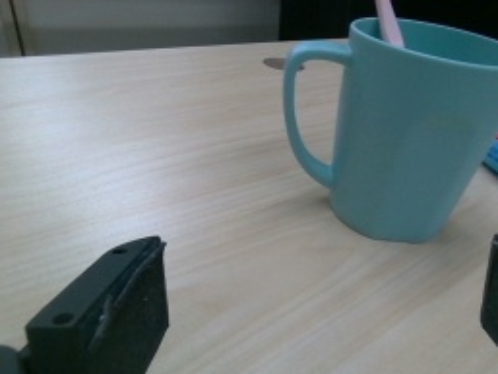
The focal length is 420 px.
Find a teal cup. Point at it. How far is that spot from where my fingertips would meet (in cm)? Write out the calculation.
Where the fingertips would meet: pixel (320, 260), depth ≈ 11.4 cm
Teal cup: pixel (429, 92), depth ≈ 17.7 cm
Forward = object depth − fingertip depth = 17.7 − 11.4 = 6.3 cm
Right of the fingertips ≈ 5.1 cm
Down from the fingertips ≈ -6.7 cm
Distance = √(forward² + right² + down²) = √(6.3² + 5.1² + (-6.7)²) = 10.5 cm
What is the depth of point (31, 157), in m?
0.254
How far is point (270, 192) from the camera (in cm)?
26.1
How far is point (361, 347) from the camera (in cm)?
17.5
